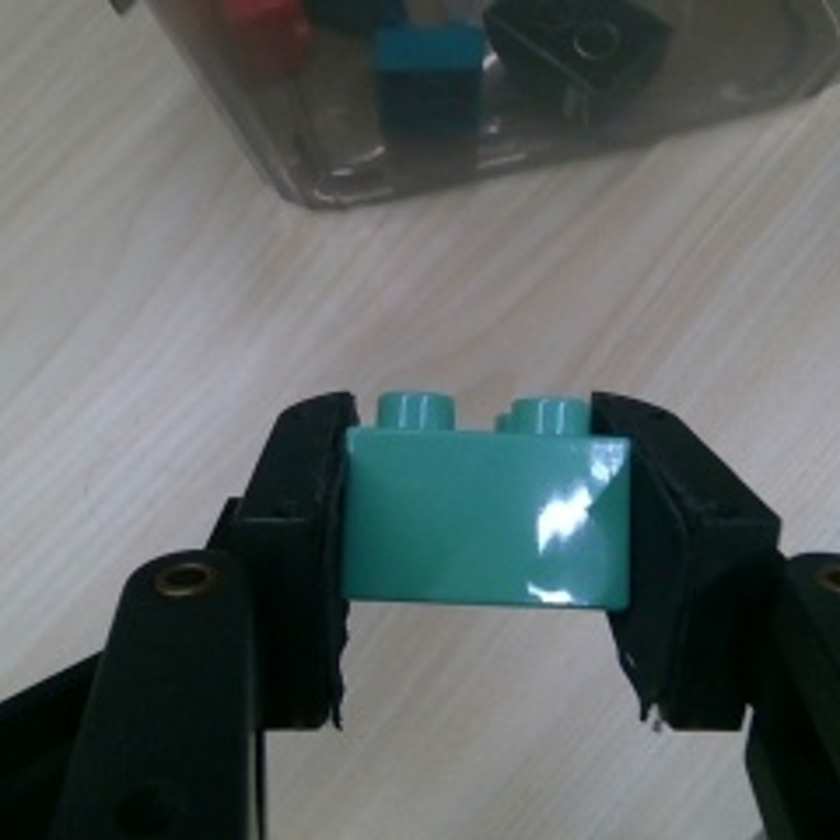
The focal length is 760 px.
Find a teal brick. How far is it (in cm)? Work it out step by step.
Location: (488, 537)
Endpoints: (484, 604), (490, 433)
Apparent span = √((490 - 484)² + (604 - 433)²) = 171 px
Physical span ≈ 2.0 cm
Distance from the camera = focal length × physical span / apparent span = 760 × 2.0 / 171 = 8.9 cm
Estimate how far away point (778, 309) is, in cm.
23.2
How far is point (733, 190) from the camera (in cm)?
24.2
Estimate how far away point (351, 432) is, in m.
0.092
